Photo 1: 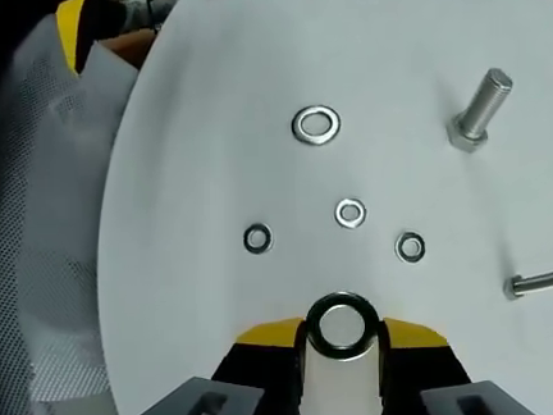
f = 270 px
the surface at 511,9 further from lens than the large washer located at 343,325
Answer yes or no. Yes
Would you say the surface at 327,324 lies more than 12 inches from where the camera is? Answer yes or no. No
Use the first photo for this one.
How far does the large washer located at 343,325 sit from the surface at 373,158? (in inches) Approx. 4.3 inches
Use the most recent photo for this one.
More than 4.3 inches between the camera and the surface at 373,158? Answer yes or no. Yes
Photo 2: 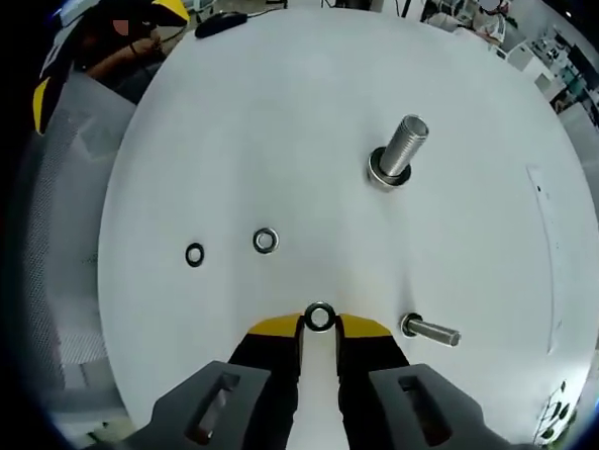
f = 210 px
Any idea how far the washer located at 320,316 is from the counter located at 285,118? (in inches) Approx. 6.7 inches
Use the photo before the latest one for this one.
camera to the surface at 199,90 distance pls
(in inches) Approx. 9.1 inches
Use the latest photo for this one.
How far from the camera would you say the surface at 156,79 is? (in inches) Approx. 9.2 inches
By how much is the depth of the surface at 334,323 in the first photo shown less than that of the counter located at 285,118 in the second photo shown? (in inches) 2.3 inches
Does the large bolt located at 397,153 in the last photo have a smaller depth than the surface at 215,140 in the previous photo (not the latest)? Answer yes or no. Yes
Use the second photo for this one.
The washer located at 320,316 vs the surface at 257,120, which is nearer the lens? The washer located at 320,316
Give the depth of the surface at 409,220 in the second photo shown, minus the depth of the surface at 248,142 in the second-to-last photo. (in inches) -1.7 inches
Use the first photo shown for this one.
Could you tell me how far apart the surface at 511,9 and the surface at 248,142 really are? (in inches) Approx. 18.4 inches
